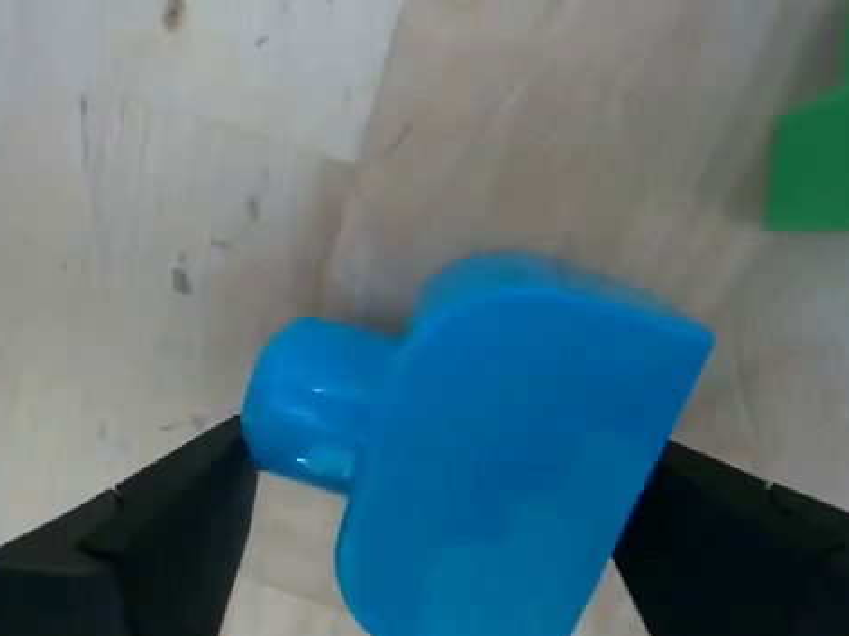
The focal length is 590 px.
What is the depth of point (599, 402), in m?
0.073
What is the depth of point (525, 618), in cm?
8.5
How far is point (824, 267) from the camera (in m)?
0.096
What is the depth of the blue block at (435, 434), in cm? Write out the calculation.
True size ≈ 5.8 cm
Edge pixels: (262, 351), (624, 526)
Apparent size = √((624 - 262)² + (526 - 351)²) = 402 px
Depth = focal length · true size / apparent size = 590 · 5.8 / 402 = 8.5 cm
